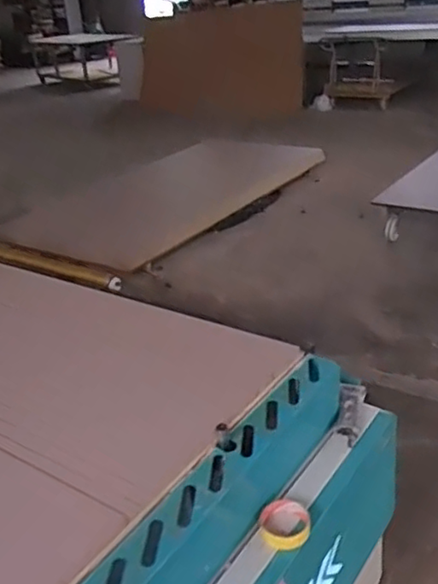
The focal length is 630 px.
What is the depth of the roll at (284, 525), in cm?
105.5
